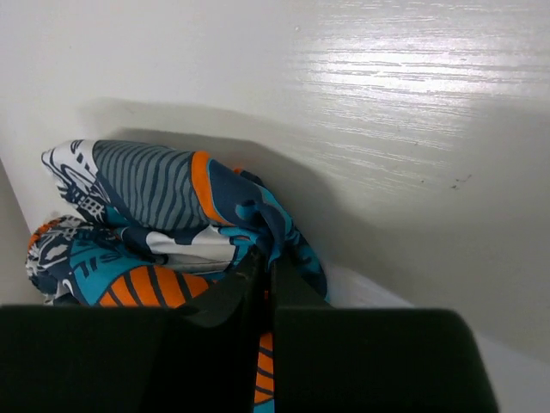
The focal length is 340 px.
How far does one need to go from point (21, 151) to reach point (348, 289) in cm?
48.3

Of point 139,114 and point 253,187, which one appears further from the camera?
point 139,114

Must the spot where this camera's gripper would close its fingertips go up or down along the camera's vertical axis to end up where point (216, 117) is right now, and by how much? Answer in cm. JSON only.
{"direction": "up", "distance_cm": 6.0}

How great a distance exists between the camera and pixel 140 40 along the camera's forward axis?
17.6 centimetres

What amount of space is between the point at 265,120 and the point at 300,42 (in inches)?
1.35

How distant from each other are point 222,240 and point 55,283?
0.125m

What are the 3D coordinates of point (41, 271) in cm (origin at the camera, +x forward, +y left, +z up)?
(20.9, 15.1, -4.2)

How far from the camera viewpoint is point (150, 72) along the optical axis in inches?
7.14

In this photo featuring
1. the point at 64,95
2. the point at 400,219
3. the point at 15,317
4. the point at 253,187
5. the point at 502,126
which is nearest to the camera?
the point at 15,317

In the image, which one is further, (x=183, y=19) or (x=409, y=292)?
(x=183, y=19)

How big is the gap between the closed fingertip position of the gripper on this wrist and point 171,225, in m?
0.056

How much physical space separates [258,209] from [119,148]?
0.096 metres

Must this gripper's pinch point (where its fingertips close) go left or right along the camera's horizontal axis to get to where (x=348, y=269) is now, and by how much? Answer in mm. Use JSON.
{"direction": "right", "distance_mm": 33}

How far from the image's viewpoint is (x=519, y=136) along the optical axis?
0.280 ft

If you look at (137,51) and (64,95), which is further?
(64,95)

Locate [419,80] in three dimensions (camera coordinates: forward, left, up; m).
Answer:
(0.096, -0.039, 0.035)

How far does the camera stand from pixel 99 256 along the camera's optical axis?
0.187m

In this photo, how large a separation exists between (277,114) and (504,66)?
3.05 inches

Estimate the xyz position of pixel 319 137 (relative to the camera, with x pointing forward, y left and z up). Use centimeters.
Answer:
(12.6, -1.4, 2.5)

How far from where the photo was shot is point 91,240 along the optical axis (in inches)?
8.08

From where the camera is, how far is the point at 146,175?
0.167m

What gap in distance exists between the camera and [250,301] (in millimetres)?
85

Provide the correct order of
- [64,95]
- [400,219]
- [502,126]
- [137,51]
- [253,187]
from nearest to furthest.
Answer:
[502,126] → [400,219] → [253,187] → [137,51] → [64,95]

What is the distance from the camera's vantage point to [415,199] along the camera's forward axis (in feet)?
0.360

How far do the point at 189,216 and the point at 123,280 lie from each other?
46 mm

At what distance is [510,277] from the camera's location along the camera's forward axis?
0.099 meters

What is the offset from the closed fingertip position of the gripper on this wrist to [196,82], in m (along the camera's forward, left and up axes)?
(0.010, 0.035, 0.077)
